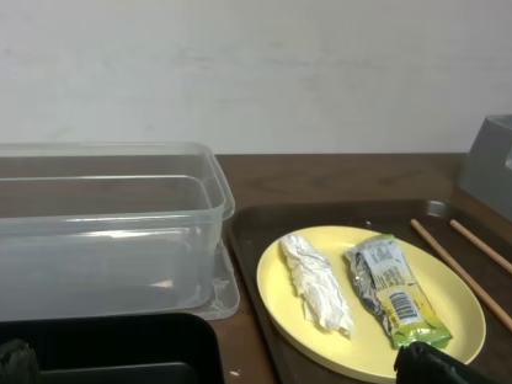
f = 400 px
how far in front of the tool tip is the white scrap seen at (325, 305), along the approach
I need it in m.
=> 0.187 meters
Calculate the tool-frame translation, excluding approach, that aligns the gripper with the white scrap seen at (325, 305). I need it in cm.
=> Right 8.6 centimeters, down 12.8 centimeters
